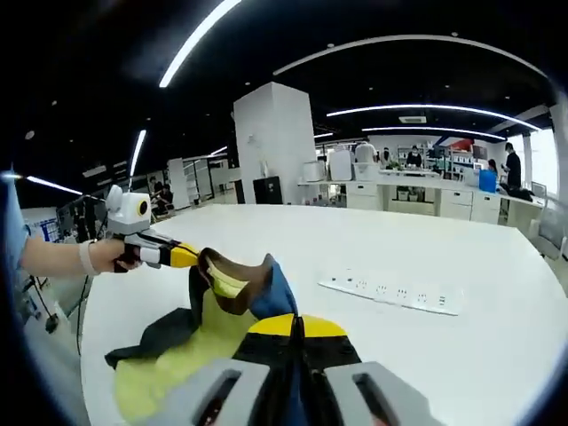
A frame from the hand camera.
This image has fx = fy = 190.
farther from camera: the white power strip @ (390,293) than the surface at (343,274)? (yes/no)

no

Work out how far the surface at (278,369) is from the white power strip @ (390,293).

My estimate is 12.5 in.

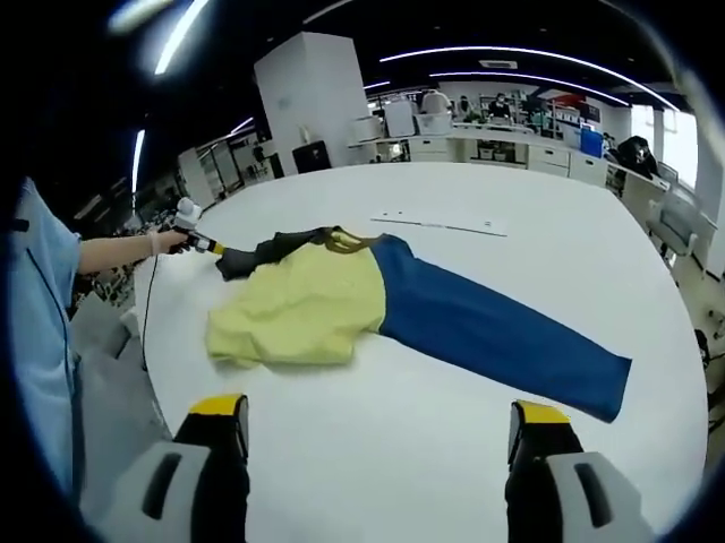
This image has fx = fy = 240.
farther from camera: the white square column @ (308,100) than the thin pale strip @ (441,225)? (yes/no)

yes

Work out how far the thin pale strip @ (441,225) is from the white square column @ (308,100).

My estimate is 110.3 in.

